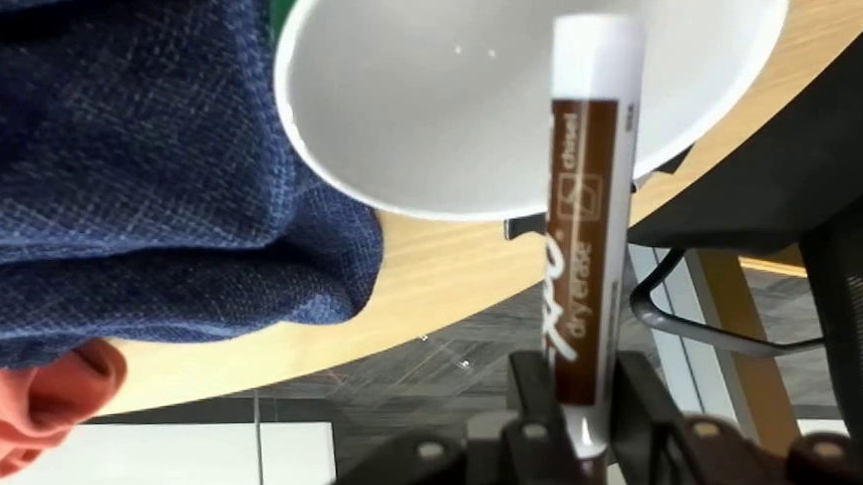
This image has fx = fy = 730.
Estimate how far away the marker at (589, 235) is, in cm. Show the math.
True span ≈ 1.6 cm
Endpoints: (547, 234), (625, 237)
Span in pixels = √((625 - 547)² + (237 - 234)²) = 78 px
Depth = focal length · true span / span in pixels = 730 · 1.6 / 78 = 15.0 cm
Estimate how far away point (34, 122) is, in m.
0.227
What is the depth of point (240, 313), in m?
0.367
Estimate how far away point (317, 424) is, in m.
3.997
